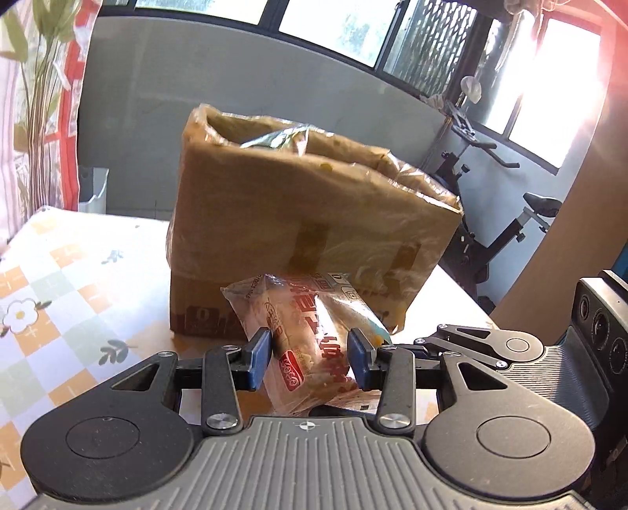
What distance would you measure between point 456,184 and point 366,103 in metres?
0.695

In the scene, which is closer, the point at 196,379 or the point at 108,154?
the point at 196,379

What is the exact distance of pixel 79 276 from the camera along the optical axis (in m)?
0.307

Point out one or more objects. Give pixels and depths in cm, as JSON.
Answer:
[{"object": "plastic-wrapped cardboard box", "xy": [306, 220], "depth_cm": 24.8}, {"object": "checked tablecloth", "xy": [59, 283], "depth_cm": 28.2}]

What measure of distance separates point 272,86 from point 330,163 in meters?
1.307

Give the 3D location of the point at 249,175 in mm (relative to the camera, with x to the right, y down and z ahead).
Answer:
(-44, -69, 212)

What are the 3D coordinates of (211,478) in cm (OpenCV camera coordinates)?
(-1.8, 4.0, 4.3)

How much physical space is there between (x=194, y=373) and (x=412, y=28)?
7.263 ft

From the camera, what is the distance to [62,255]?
1.044 feet

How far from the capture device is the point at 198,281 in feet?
0.857

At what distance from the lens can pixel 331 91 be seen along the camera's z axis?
1.370m

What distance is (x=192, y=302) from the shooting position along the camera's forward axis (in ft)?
0.903

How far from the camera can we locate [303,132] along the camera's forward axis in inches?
12.38

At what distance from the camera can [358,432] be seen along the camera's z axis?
0.188ft

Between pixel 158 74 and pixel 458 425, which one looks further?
pixel 158 74

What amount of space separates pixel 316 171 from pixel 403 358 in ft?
0.553

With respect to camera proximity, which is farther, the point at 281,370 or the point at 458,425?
the point at 281,370

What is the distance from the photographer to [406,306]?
36.1cm
